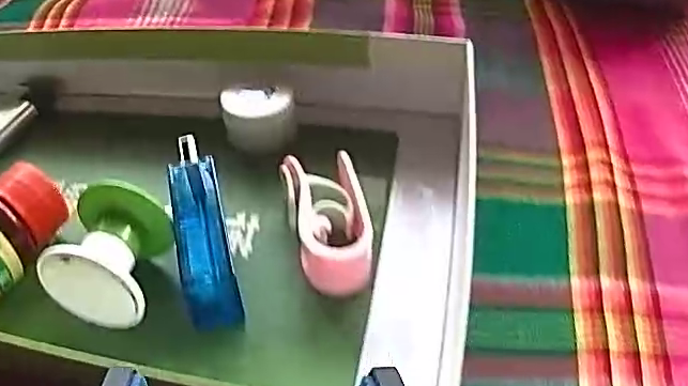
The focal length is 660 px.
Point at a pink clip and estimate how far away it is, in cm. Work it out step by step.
Pixel: (331, 215)
Edge pixels: (295, 232), (368, 213)
Apparent size = √((368 - 295)² + (232 - 213)²) = 75 px
Actual size ≈ 2.3 cm
Depth = focal length · actual size / apparent size = 660 · 2.3 / 75 = 20.2 cm
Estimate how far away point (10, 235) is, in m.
0.194
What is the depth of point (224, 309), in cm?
18.8
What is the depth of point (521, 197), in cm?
21.7
